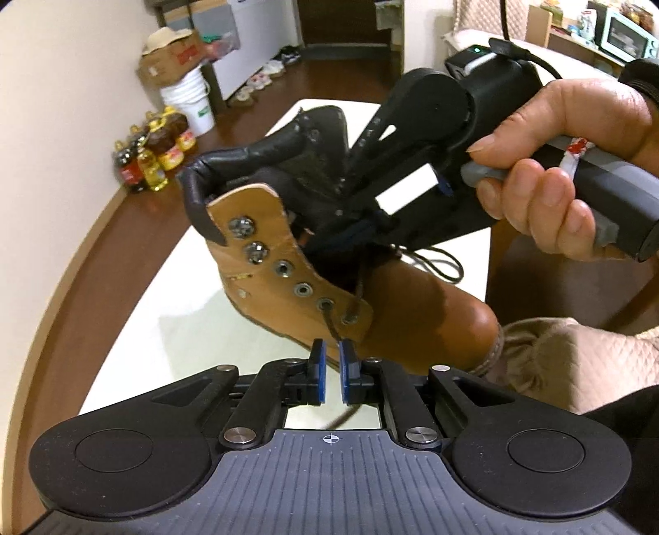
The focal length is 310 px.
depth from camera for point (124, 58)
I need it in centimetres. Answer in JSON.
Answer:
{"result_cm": 122.8}
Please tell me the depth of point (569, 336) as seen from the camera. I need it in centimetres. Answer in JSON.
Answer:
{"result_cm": 48.3}
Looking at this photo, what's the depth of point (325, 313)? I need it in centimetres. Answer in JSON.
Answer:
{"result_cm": 20.9}
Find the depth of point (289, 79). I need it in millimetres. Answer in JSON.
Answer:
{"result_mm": 2162}
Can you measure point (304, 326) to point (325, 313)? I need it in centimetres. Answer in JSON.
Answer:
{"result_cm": 3.0}
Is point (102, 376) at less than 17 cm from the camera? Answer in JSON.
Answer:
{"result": false}
